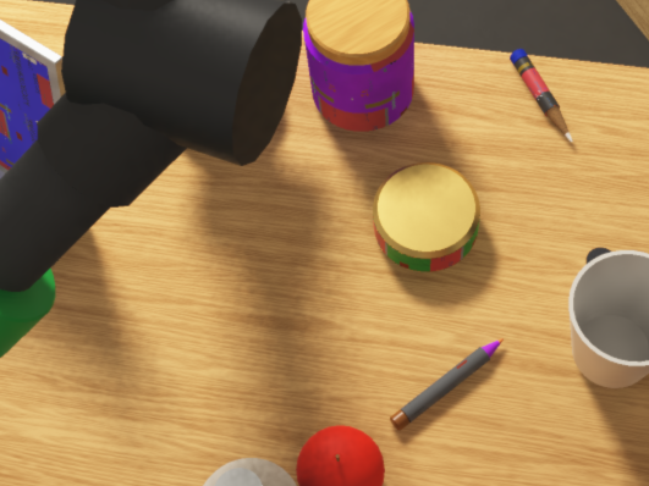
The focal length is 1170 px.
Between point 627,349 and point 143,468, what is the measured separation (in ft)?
1.241

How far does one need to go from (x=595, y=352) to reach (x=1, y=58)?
0.474 metres

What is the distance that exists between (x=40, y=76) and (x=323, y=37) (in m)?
0.216

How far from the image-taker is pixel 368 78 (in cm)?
91.6

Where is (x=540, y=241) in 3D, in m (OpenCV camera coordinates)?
(0.174, -0.001, 0.941)

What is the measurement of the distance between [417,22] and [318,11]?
1088 millimetres

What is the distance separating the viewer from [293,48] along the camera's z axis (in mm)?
521

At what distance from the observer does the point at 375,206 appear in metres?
0.927

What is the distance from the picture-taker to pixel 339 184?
975 millimetres

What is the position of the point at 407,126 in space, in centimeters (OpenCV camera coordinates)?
(7.1, -9.9, 99.5)

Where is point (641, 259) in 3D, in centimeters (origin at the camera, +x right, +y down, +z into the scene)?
(22.7, 1.2, 83.7)

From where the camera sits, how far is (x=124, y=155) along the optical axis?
50.7cm

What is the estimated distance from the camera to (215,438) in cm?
89.1

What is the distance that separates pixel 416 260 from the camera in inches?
36.01

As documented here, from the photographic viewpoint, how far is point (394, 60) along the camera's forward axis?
35.86 inches

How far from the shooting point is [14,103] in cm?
88.9
